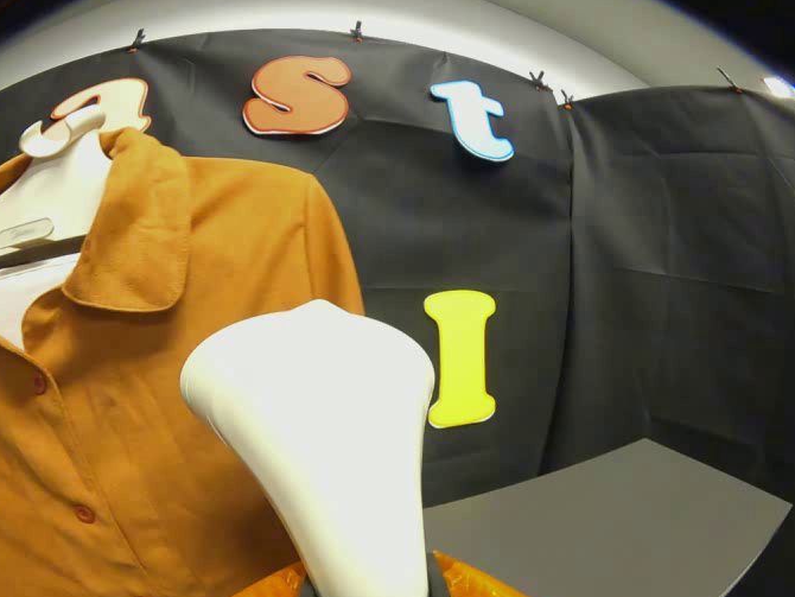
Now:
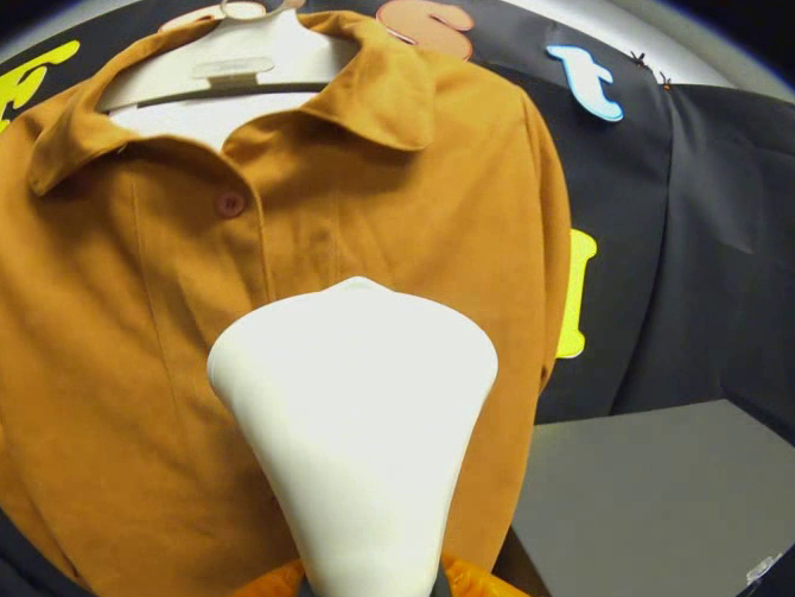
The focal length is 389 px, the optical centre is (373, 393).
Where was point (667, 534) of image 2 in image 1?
out of view
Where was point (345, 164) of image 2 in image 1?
[112, 332]
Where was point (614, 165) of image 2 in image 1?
[508, 209]
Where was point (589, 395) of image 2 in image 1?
[514, 453]
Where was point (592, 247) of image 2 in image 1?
[491, 304]
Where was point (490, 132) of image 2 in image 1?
[256, 254]
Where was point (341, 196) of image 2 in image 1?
[116, 364]
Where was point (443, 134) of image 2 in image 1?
[200, 276]
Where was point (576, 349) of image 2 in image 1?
[486, 412]
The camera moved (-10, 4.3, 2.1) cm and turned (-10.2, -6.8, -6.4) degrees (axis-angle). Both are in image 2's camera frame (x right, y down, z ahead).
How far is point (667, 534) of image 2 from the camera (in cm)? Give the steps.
Match in image 1: out of view, so can't triangulate
Estimated depth ≈ 23.4 cm
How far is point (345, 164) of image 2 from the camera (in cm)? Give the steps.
Match in image 1: (112, 332)
Lens distortion: too large to triangulate
Estimated depth ≈ 15.5 cm
